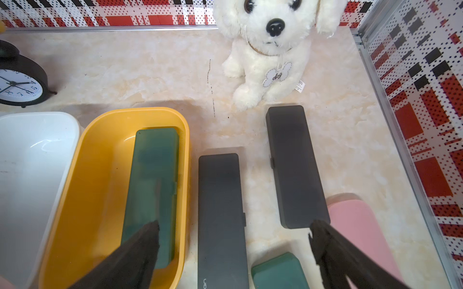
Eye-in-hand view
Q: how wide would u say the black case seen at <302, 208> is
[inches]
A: about 2.9 inches
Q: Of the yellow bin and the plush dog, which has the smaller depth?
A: the plush dog
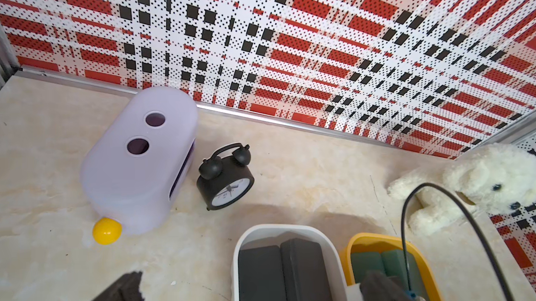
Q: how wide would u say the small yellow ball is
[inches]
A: about 1.2 inches
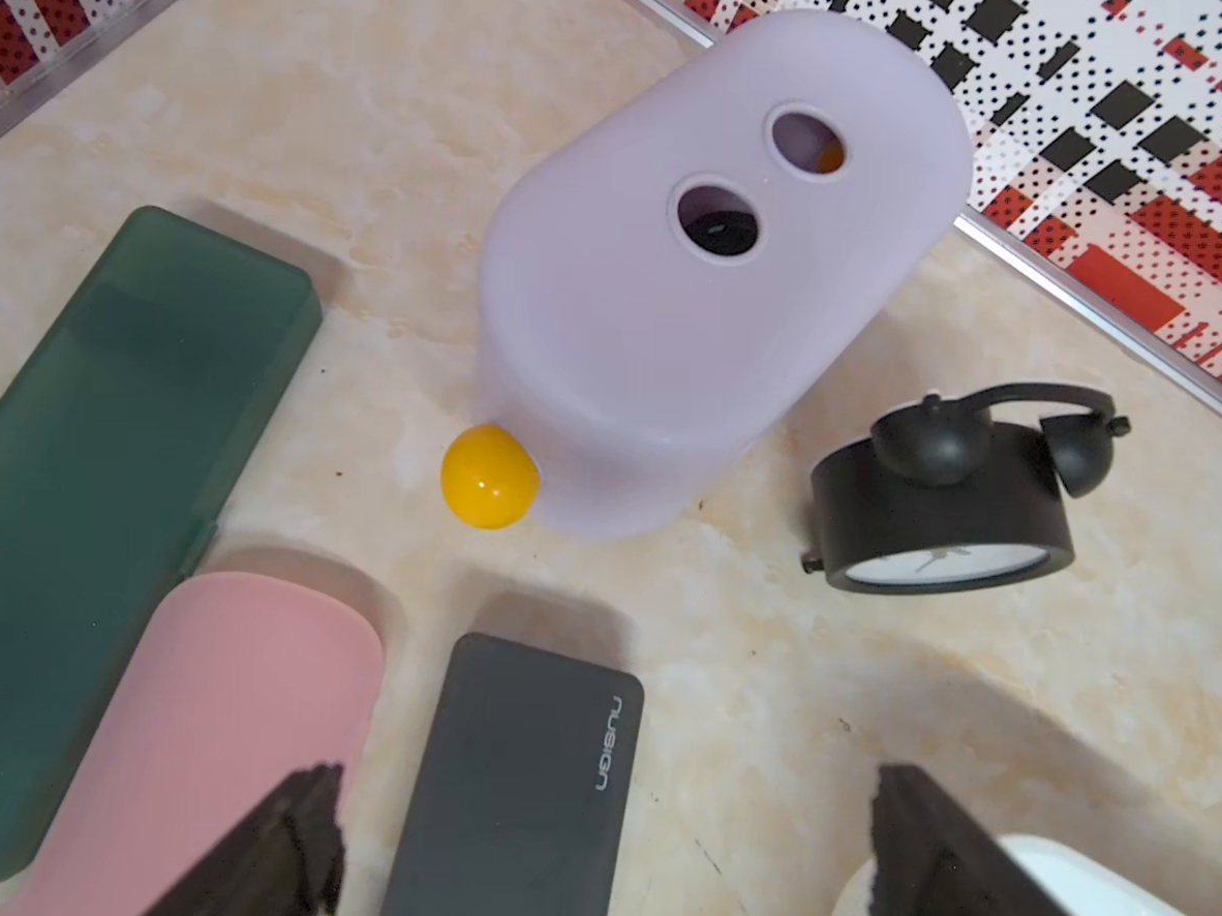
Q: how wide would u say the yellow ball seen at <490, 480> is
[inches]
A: about 1.2 inches
